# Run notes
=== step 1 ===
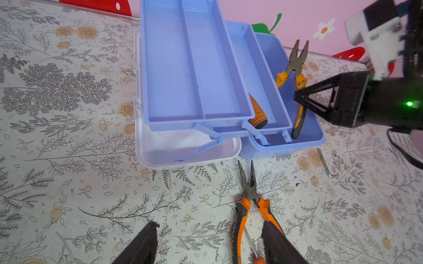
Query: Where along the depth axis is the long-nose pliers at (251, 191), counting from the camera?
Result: 10.8 in
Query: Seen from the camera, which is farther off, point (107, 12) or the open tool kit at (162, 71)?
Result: point (107, 12)
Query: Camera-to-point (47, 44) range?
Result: 12.6 in
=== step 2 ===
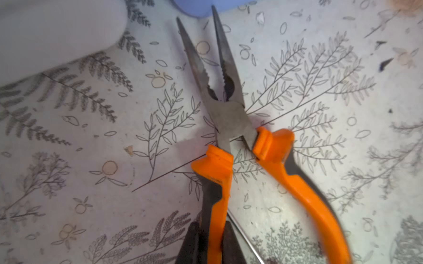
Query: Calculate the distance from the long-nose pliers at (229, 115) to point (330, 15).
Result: 3.8 in
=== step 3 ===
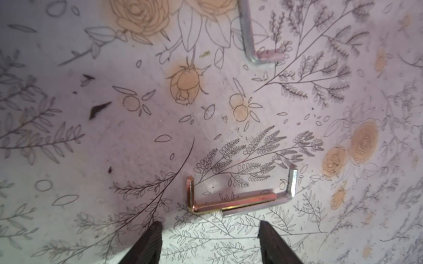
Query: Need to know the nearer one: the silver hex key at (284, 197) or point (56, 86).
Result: point (56, 86)
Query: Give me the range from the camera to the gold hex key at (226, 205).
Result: 4.2 in
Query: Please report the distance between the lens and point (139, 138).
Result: 3.4 in
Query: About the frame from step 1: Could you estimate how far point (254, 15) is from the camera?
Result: 18.3 in
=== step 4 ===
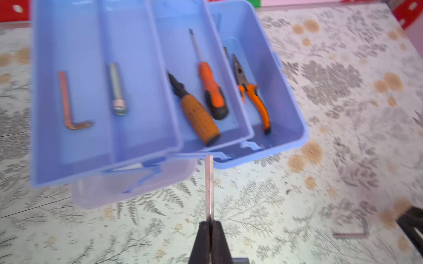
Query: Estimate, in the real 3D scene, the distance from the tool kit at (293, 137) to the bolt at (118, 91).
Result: 9.5 in
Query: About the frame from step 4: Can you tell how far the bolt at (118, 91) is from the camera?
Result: 6.7 in
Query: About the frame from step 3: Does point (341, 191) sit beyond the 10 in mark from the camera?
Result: nope
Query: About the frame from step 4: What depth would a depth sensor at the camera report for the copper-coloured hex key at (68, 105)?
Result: 6.6 in
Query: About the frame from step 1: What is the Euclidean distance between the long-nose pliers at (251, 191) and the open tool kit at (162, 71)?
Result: 8.9 in
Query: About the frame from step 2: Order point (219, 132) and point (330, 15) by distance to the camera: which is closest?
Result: point (219, 132)
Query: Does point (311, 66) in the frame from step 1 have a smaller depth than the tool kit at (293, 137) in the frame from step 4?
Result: nope
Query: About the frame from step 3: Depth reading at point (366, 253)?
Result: 7.5 in
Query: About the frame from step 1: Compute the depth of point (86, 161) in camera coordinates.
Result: 9.7 in
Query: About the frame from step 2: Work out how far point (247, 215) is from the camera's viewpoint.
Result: 3.9 in
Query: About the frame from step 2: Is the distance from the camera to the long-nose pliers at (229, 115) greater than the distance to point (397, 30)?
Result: nope
